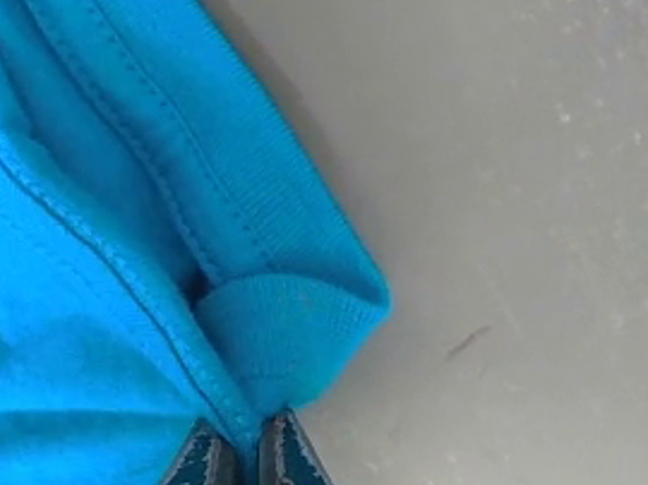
The real-world distance between the point at (272,207) and the point at (262,49) is approximately 24 mm.
The distance from the camera to the point at (214,231) is 146 mm.
The distance from the camera to the point at (219,145) is 145 mm.
The distance between the lens and the point at (262,49) is 145 mm.
In this image, the depth of the point at (176,200) is roughly 146 mm.
Going straight from the point at (97,270) to the point at (219,145) covers 27 mm.
